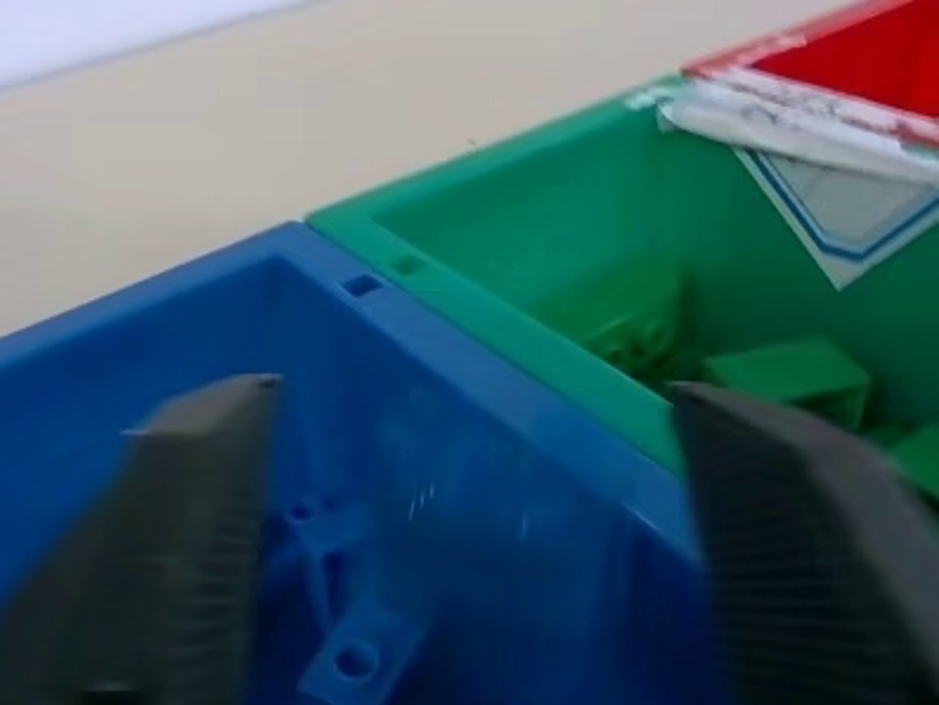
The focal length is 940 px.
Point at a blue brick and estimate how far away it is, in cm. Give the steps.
Pixel: (370, 651)
Endpoints: (316, 658), (392, 696)
Size in the image = √((392 - 316)² + (696 - 658)²) = 85 px
Actual size ≈ 1.8 cm
Distance = focal length · actual size / size in the image = 940 · 1.8 / 85 = 19.9 cm
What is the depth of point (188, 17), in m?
0.591
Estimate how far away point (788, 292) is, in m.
0.247
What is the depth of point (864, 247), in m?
0.226
